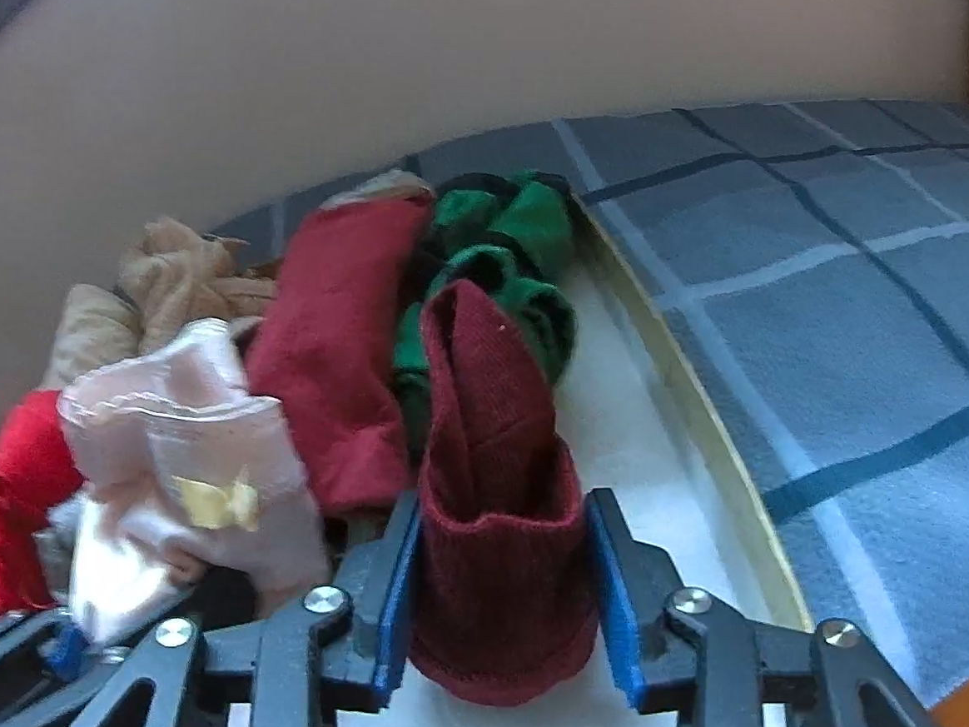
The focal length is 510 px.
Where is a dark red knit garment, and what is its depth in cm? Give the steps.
Position in the image: (508, 614)
Edges: (419, 491), (580, 496)
Size in the image = sqrt((580 - 419)**2 + (496 - 491)**2) = 161 px
Physical size ~ 3.0 cm
Distance = focal length * physical size / size in the image = 510 * 3.0 / 161 = 9.5 cm
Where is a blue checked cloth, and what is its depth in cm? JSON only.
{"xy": [920, 328], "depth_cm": 15.0}
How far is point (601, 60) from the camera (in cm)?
30.5
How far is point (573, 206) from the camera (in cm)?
20.9
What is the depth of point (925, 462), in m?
0.116
